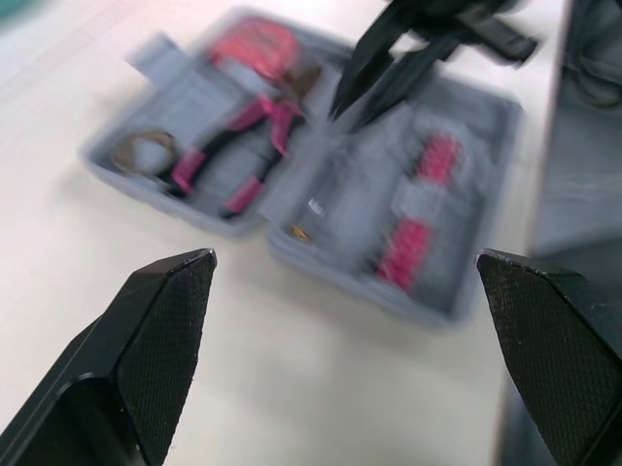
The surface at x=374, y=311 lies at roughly 0.210 m from the camera.
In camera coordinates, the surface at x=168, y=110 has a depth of 0.274 m.
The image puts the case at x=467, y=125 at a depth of 0.283 m.
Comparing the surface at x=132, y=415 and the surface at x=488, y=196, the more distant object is the surface at x=488, y=196.
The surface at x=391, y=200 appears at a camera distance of 0.245 m.
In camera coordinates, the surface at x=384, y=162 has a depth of 0.260 m.
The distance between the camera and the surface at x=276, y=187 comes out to 0.235 m.
